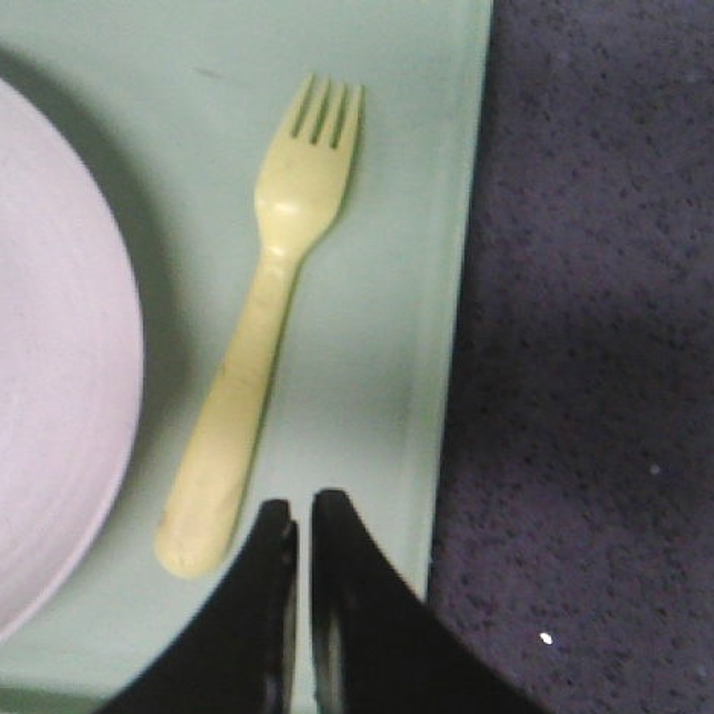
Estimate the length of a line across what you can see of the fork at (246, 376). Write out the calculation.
Physical size ≈ 15.7 cm
Edge pixels: (190, 575), (331, 81)
Size in the image = √((331 − 190)² + (575 − 81)²) = 514 px
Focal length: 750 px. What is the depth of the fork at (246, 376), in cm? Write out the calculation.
Depth = focal length × physical size ÷ size in the image = 750 × 15.7 ÷ 514 = 22.9 cm
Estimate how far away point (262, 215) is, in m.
0.228
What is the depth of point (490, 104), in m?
0.234
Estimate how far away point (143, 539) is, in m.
0.231
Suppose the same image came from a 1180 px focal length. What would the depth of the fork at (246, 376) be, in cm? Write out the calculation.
Depth = focal length × physical size ÷ size in the image = 1180 × 15.7 ÷ 514 = 36.0 cm
